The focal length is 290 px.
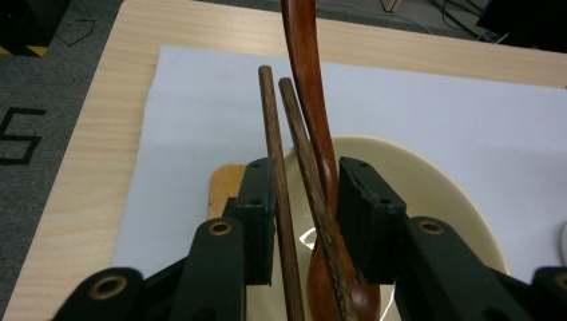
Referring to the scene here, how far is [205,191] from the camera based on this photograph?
0.192m

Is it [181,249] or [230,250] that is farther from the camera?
[181,249]

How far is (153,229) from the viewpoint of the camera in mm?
174

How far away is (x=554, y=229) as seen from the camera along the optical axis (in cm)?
22.8

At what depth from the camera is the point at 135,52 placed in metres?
0.265

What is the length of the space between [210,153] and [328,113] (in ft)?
0.341

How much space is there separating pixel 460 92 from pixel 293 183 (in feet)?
0.786

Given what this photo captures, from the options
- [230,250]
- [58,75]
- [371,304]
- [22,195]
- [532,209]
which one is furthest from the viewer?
[58,75]

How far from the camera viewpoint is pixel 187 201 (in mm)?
187

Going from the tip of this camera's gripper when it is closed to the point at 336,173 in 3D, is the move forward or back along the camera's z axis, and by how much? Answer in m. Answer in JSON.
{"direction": "forward", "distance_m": 0.019}

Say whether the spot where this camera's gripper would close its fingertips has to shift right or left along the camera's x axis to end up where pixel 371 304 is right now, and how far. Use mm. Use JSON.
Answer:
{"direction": "right", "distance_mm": 31}

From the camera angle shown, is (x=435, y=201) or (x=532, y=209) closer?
(x=435, y=201)

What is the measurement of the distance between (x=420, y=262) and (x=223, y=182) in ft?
0.485

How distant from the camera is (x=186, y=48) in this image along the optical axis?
0.253 metres

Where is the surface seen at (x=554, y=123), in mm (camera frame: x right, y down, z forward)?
(277, -38, 293)

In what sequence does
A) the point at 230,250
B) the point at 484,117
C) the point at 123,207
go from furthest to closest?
1. the point at 484,117
2. the point at 123,207
3. the point at 230,250

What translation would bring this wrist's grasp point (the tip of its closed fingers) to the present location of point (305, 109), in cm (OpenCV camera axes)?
(0.1, -3.2, 2.2)

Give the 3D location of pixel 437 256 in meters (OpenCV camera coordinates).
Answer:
(0.032, 0.020, 0.060)

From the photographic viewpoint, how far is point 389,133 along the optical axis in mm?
246

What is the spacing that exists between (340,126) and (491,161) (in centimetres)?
13.8

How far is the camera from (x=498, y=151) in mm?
259

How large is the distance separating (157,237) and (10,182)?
90.5 cm

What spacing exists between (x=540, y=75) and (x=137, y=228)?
48.4 cm

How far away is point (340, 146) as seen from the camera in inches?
5.84

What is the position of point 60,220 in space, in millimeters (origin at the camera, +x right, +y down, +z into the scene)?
(-143, 38, 185)

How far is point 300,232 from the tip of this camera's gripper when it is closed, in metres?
0.065

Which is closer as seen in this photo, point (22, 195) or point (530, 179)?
point (530, 179)
